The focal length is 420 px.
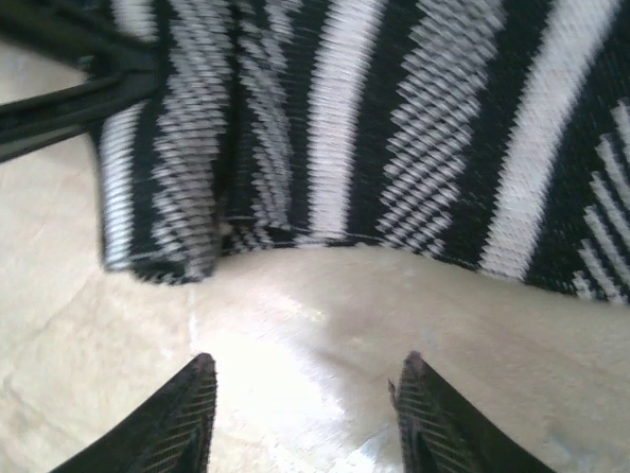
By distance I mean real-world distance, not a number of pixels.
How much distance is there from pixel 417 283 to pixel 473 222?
2.4 cm

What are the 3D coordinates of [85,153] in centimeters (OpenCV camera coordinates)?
(-9.7, -3.5, 17.3)

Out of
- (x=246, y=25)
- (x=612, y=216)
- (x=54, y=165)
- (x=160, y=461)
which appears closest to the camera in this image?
(x=160, y=461)

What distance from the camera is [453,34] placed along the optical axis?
105 mm

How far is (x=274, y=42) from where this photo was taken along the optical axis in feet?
0.391

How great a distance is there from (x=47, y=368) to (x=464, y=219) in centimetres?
17.5

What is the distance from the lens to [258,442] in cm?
13.5

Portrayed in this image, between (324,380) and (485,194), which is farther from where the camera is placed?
(324,380)

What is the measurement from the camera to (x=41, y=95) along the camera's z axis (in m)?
0.107

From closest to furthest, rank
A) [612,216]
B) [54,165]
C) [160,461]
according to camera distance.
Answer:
[160,461] → [612,216] → [54,165]

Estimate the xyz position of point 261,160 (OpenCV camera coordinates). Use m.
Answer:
(-0.016, -0.023, 0.124)

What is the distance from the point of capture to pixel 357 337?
0.126 meters

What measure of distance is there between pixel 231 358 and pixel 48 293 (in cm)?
9.4

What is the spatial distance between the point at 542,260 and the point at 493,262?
0.037 ft

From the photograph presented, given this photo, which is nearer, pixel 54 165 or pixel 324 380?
pixel 324 380

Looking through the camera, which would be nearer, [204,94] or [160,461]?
[160,461]

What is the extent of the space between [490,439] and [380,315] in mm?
60

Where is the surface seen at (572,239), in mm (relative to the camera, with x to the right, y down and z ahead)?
(62, 1, 102)

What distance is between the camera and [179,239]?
0.110 m

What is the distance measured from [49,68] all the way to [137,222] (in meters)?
0.125

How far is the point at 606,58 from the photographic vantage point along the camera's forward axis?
9.5cm

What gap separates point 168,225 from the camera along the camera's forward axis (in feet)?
0.363

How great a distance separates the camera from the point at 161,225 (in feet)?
0.362
